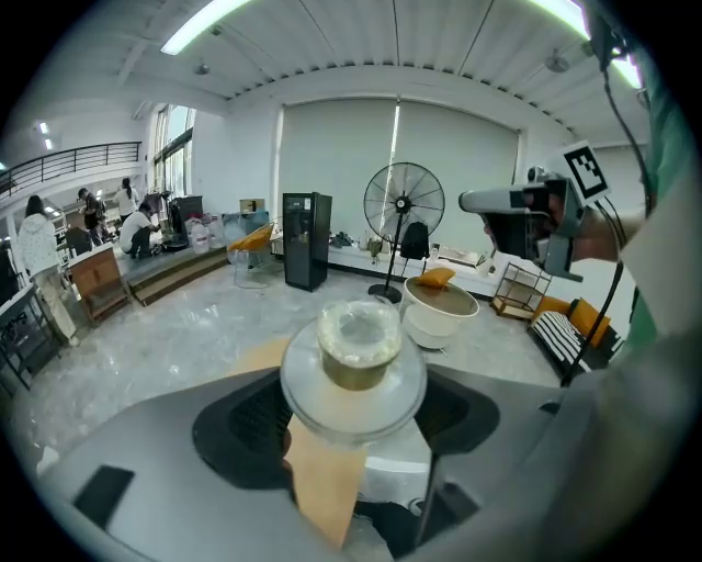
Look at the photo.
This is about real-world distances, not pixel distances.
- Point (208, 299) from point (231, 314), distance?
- 0.49 m.
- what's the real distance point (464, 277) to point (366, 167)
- 2.13 m.
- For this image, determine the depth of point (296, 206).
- 1.56 m.
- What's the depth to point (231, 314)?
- 1.40 m.
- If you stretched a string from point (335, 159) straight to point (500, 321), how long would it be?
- 3.25 m.
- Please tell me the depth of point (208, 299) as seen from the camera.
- 1.54 m.
